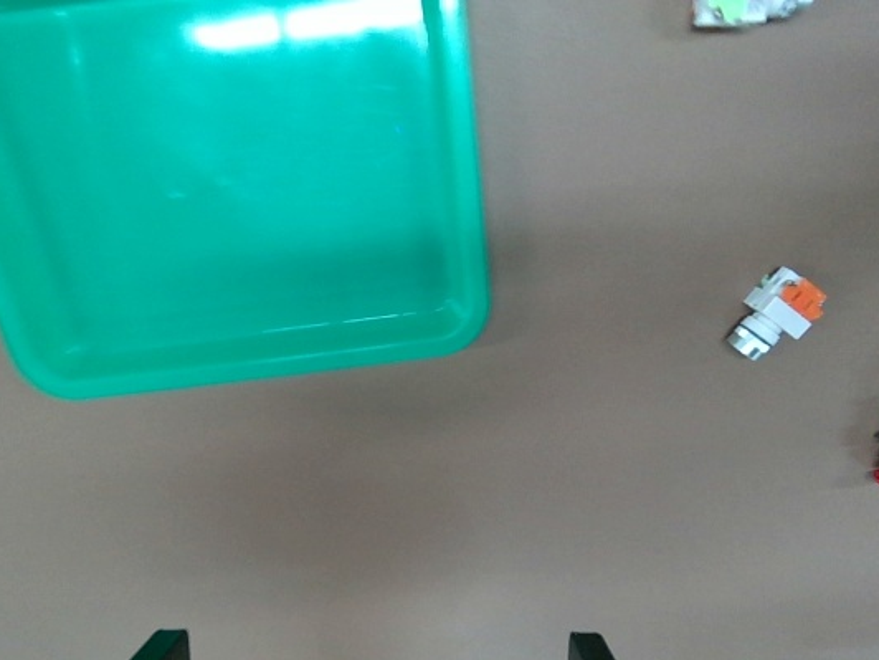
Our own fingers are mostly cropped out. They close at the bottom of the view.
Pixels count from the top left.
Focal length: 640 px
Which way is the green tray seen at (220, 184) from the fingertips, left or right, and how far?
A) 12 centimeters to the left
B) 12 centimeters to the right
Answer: A
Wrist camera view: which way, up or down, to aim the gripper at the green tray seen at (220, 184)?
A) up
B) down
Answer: A
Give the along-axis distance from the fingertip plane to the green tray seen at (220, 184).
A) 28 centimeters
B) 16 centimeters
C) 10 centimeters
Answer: A
